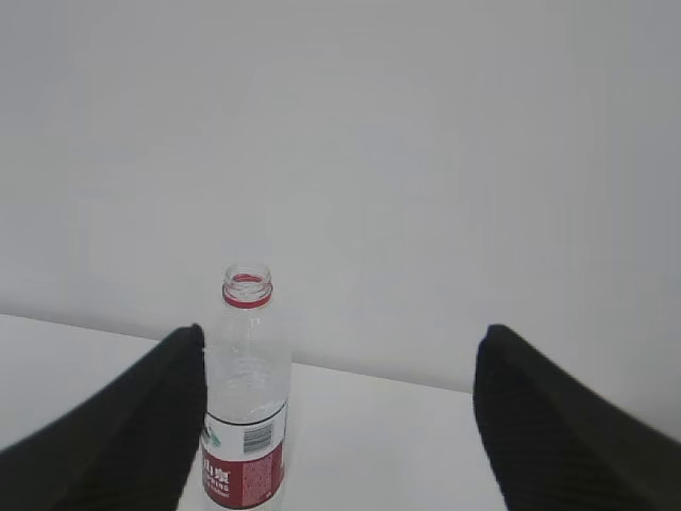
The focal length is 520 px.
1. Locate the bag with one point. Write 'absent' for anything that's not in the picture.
absent
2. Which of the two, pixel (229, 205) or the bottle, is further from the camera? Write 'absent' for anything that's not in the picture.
pixel (229, 205)
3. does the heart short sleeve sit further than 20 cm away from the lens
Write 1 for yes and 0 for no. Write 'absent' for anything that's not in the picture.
absent
